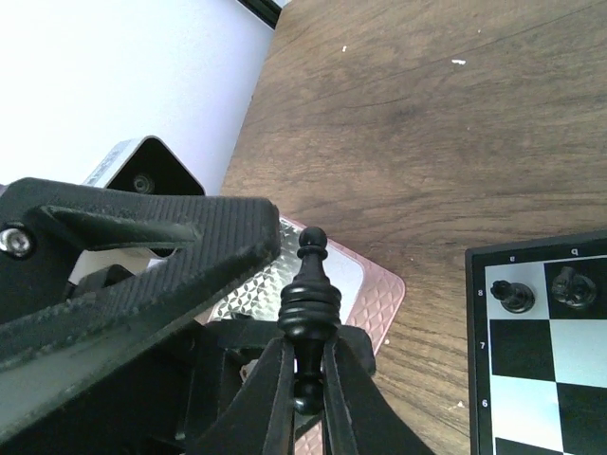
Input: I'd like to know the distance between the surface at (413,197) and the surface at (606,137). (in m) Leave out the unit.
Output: 0.131
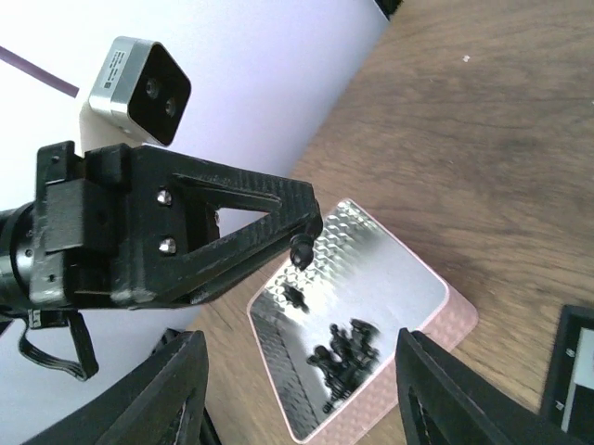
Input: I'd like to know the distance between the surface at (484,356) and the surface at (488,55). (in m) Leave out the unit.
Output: 0.340
